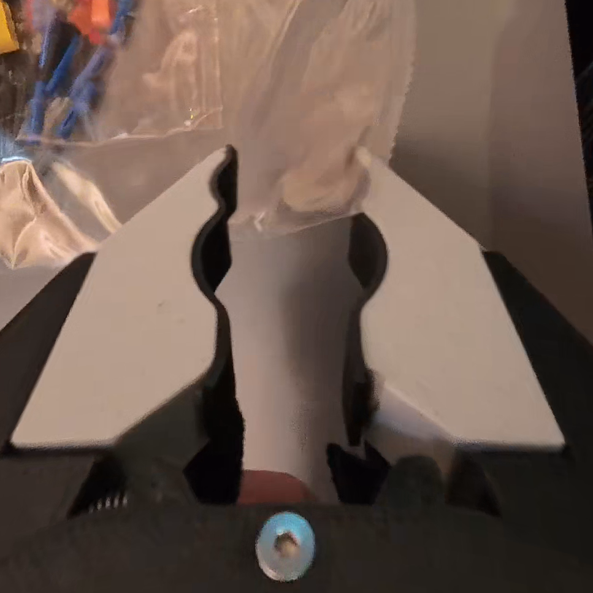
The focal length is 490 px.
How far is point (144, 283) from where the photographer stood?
0.087 metres

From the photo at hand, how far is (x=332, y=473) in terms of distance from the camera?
0.526 ft

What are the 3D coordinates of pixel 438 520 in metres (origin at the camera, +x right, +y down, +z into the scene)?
(0.015, 0.022, 0.057)

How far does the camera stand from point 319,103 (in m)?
0.148

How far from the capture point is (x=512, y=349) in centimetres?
7.8

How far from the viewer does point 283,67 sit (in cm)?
15.5

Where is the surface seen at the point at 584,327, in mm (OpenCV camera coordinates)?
(78, 6, 140)

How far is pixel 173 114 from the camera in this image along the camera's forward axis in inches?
6.68

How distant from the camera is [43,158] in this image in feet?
0.609

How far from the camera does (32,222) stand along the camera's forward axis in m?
0.188

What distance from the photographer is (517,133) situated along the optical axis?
0.141m
